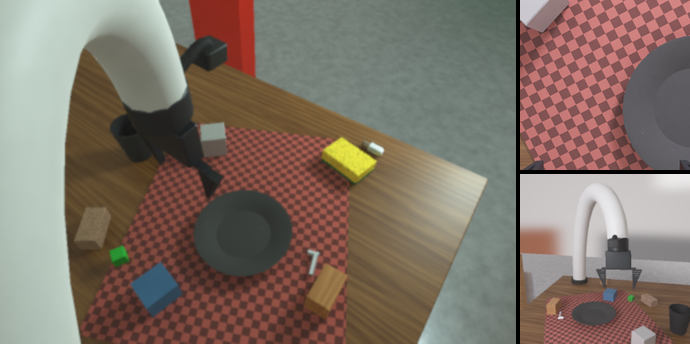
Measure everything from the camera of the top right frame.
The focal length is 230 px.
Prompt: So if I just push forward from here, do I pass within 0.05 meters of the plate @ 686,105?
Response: no

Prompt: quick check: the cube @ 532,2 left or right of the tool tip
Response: left

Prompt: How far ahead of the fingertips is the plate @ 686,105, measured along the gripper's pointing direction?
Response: 10.1 centimeters

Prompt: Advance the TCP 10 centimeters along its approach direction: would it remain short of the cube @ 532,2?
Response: no

